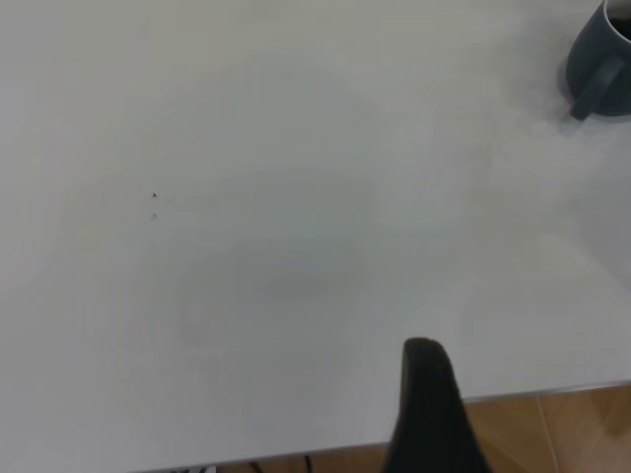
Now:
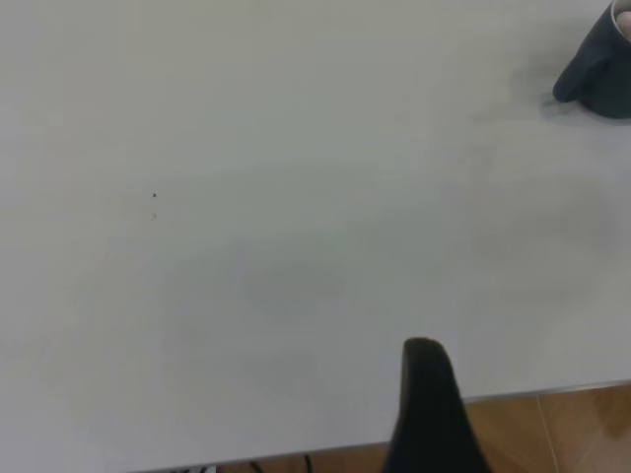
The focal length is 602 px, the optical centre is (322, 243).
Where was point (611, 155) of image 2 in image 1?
[612, 155]
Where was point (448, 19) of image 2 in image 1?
[448, 18]
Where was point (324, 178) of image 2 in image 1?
[325, 178]
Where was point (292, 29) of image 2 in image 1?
[292, 28]
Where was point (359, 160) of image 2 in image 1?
[359, 159]
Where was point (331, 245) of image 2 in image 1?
[332, 245]
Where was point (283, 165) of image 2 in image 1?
[283, 164]
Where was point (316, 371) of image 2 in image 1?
[317, 371]
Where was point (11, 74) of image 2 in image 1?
[10, 73]
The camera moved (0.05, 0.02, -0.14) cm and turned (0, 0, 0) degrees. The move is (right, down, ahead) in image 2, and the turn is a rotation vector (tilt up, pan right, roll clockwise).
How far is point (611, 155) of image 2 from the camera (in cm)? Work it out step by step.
In image 1: (612, 155)
Lens distortion: small
With the camera's turn undone = (612, 155) rotated by (0, 0, 0) degrees = (612, 155)
Shift in x = 612 - 611 = 1 px, too small to triangulate
Estimated depth: about 56.2 cm
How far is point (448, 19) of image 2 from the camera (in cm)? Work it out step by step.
In image 1: (448, 18)
Lens distortion: small
With the camera's turn undone = (448, 18) rotated by (0, 0, 0) degrees = (448, 18)
Shift in y = 18 - 19 = -1 px, too small to triangulate
Estimated depth: about 63.6 cm
